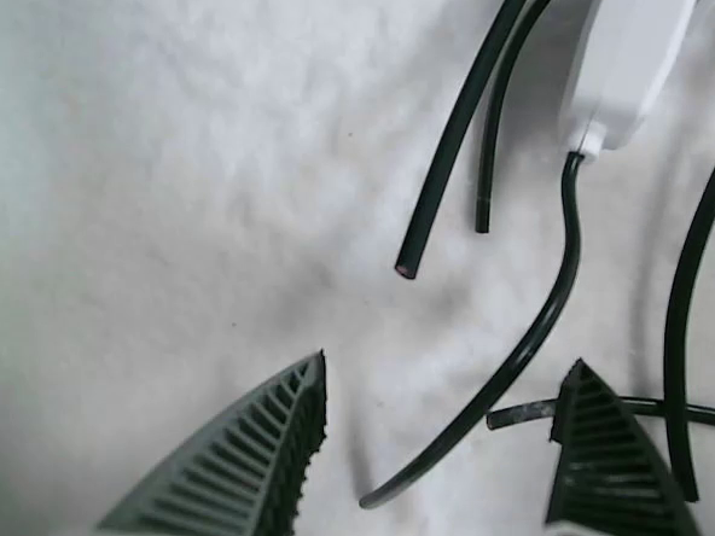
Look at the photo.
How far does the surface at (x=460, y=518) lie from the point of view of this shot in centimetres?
15.5
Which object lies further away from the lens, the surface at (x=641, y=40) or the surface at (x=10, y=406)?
surface at (x=10, y=406)
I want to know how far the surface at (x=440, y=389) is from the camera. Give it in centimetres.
15.5
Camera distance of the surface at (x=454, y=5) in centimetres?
15.1
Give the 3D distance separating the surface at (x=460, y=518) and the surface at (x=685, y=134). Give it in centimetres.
12.2
